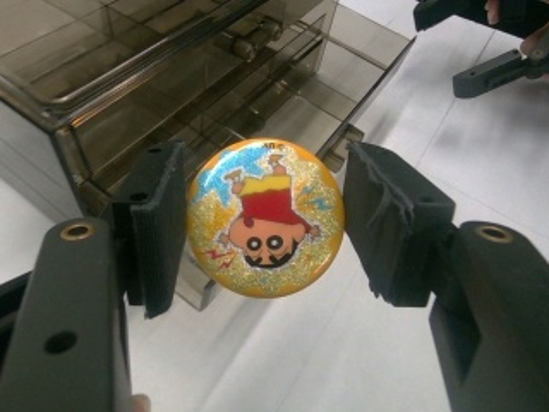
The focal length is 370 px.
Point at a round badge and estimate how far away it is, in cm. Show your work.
Position in the image: (266, 203)
Edges: (189, 218), (343, 218)
Apparent size = 343 - 189 = 154 px
Physical size ≈ 4.1 cm
Distance = focal length · physical size / apparent size = 370 · 4.1 / 154 = 9.9 cm
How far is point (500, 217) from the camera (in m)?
0.25
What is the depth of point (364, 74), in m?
0.28
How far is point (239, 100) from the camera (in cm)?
23.5
